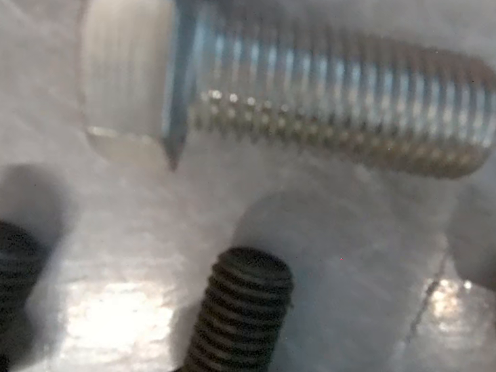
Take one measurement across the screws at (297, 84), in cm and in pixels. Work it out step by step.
True size ≈ 4.9 cm
Edge pixels: (80, 23), (495, 140)
Size in pixels = √((495 - 80)² + (140 - 23)²) = 431 px
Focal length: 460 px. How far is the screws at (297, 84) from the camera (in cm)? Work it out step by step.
Depth = focal length × true size / size in pixels = 460 × 4.9 / 431 = 5.2 cm
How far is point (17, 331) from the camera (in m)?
0.085
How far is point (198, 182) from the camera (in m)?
0.075
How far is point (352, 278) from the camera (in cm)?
8.0
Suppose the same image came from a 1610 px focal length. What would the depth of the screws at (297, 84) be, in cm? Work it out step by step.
Depth = focal length × true size / size in pixels = 1610 × 4.9 / 431 = 18.3 cm
